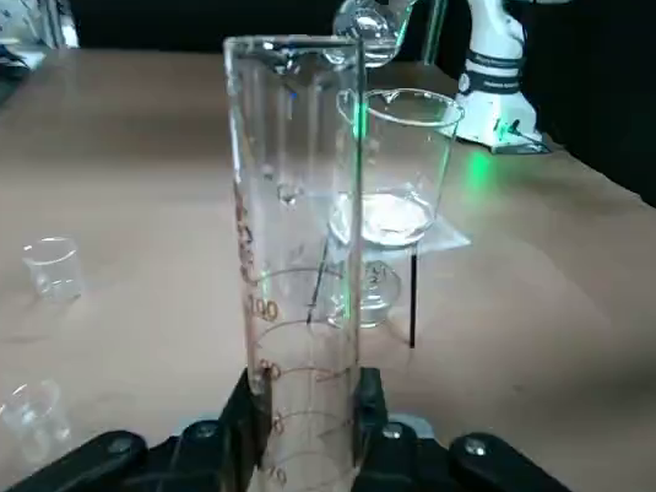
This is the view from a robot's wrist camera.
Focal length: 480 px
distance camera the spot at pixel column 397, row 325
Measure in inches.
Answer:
21.3 in, roughly.
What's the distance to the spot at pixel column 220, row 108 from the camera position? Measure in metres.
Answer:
1.058 m from the camera.
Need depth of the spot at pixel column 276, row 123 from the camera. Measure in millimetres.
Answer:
Somewhere near 100 mm.
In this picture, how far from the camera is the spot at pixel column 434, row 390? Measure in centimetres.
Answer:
Somewhere near 46.9 cm.
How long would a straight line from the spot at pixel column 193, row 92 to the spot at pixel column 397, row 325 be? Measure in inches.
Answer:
Best guess: 33.5 in.
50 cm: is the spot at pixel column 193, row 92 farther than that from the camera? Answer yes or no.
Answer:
yes
